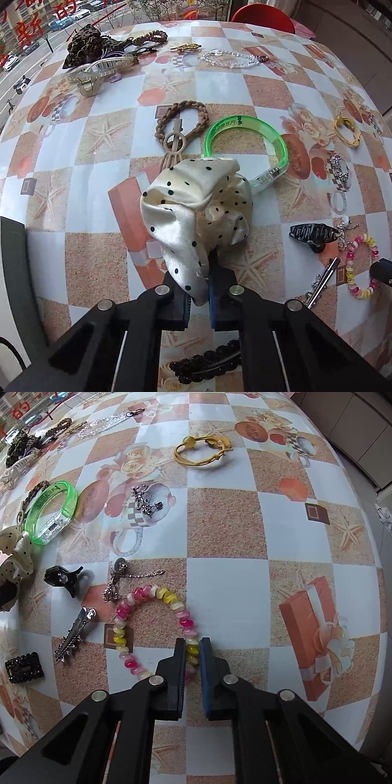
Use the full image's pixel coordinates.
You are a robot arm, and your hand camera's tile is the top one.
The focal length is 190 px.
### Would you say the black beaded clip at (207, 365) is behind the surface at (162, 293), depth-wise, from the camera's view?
yes

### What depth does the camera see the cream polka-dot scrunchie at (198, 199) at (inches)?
Estimated at 3.7 inches.

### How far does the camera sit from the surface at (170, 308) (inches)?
2.8 inches or so.

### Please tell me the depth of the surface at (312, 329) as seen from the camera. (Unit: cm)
I'd say 4.8 centimetres.

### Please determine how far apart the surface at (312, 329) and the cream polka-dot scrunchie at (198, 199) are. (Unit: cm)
Around 8.1 centimetres.

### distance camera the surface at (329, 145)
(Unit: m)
I'd say 0.180 metres.

